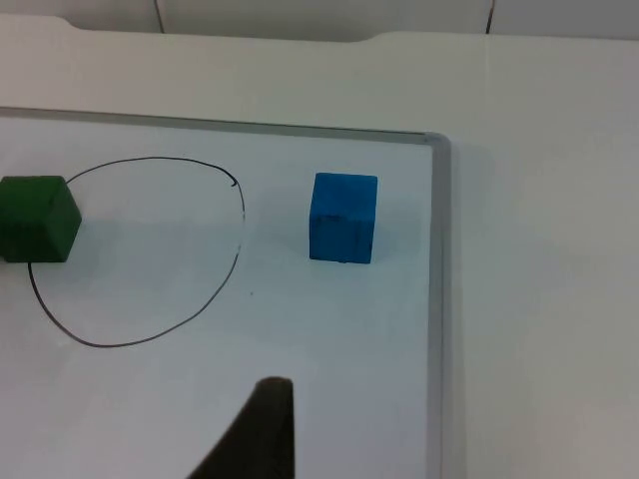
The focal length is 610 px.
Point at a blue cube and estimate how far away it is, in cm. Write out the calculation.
Location: (344, 199)
Edges: (339, 260), (345, 175)
Size in the image = sqrt((345 - 339)^2 + (260 - 175)^2) = 85 px
Actual size: about 6.7 cm
Distance from the camera = focal length * actual size / size in the image = 610 * 6.7 / 85 = 48.1 cm
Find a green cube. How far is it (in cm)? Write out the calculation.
Location: (41, 219)
Edges: (40, 177), (40, 261)
Size in the image = 261 - 177 = 84 px
Actual size: about 6.6 cm
Distance from the camera = focal length * actual size / size in the image = 610 * 6.6 / 84 = 47.9 cm
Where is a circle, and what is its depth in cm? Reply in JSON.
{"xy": [156, 248], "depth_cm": 49.6}
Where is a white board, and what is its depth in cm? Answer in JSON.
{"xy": [136, 411], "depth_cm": 40.3}
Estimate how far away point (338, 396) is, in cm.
40.6
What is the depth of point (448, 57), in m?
0.68
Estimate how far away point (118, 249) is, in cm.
49.6
